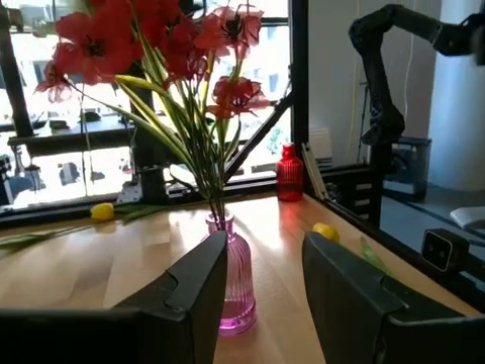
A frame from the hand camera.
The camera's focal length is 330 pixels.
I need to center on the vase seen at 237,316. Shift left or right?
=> left
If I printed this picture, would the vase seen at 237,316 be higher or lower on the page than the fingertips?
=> lower
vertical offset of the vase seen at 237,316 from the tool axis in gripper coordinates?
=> 20 centimetres down
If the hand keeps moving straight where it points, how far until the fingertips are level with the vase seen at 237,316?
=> roughly 19 centimetres
